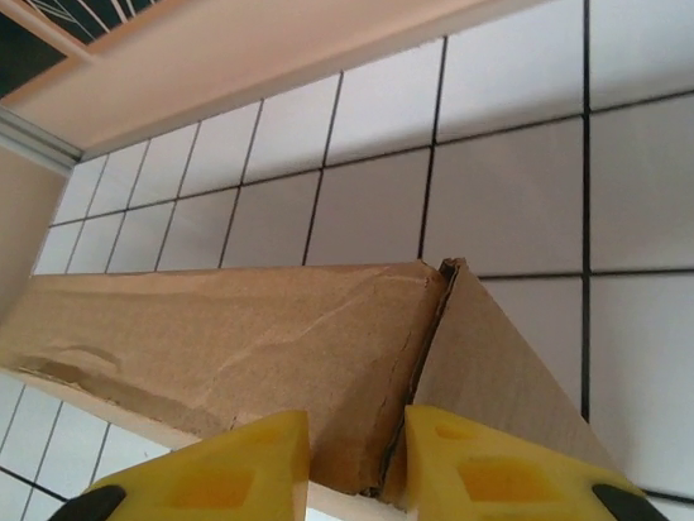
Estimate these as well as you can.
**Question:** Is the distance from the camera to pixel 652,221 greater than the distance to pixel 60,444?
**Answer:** No

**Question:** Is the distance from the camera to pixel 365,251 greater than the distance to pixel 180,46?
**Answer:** No

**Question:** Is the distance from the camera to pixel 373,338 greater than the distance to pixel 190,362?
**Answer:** No

